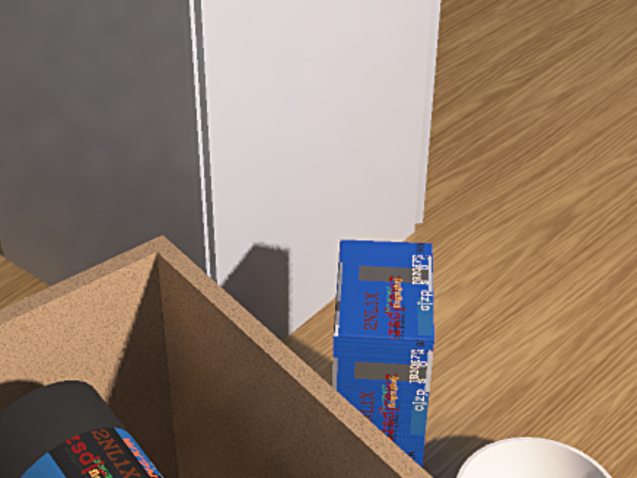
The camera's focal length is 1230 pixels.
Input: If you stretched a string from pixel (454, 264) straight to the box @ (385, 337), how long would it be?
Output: 0.337 m
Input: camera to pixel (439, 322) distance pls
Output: 1.046 m
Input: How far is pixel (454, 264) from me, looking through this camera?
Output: 1.106 m
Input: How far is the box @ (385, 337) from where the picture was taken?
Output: 0.780 m
